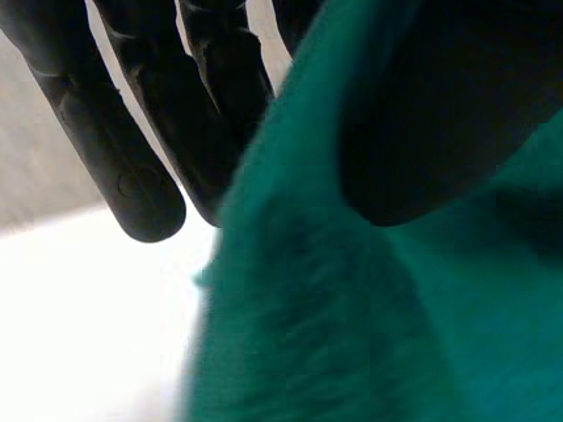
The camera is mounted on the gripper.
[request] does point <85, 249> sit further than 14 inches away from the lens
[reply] Yes.
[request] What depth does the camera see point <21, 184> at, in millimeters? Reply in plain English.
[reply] The depth of point <21, 184> is 559 millimeters.
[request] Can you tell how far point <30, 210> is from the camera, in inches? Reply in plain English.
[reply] From the lens, point <30, 210> is about 22.4 inches away.
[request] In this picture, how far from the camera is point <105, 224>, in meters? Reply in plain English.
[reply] Looking through the camera, point <105, 224> is about 0.517 meters away.
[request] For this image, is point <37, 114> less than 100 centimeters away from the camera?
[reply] Yes.
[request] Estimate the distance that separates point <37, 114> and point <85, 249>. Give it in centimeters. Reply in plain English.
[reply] Measured in 3D, the distance from point <37, 114> to point <85, 249> is 18.1 centimeters.
